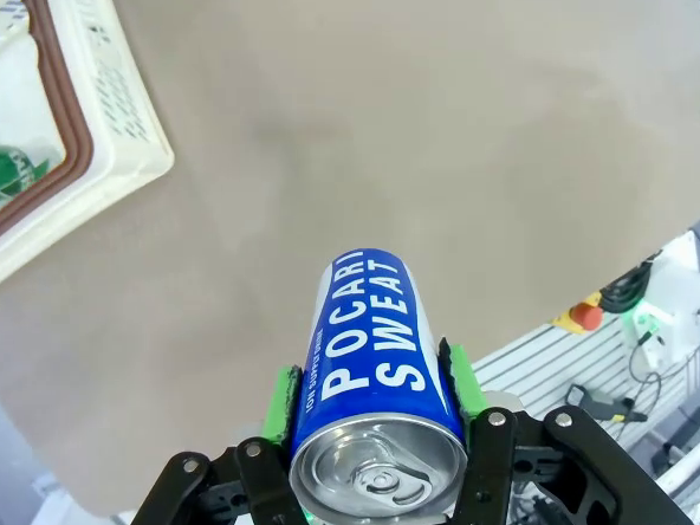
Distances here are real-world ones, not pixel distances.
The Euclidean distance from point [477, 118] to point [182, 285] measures 35.8 centimeters.
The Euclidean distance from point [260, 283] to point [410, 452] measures 35.3 centimeters.
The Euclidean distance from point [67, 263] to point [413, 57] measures 43.1 centimeters.
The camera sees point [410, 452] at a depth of 10.1 centimeters.
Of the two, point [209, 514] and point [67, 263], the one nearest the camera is point [209, 514].
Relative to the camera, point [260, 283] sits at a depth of 43.6 centimeters.
